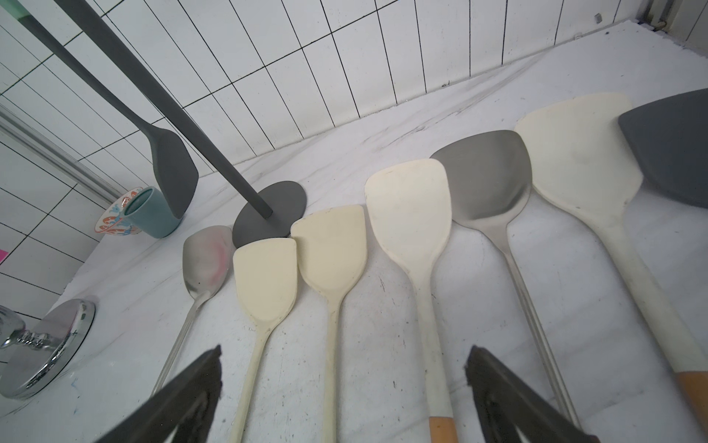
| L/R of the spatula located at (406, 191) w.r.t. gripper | Right. |
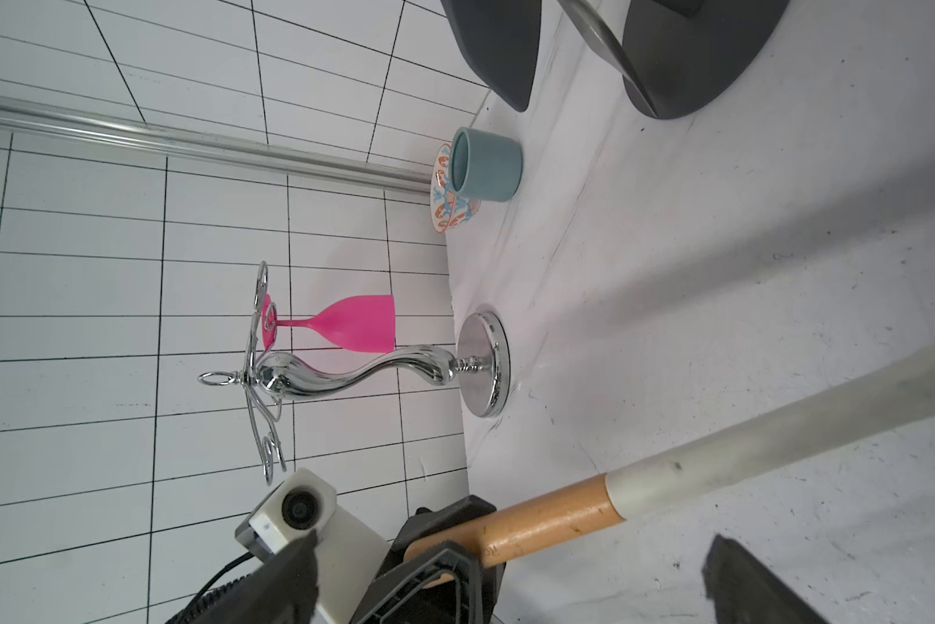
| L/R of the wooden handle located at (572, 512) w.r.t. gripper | Right. |
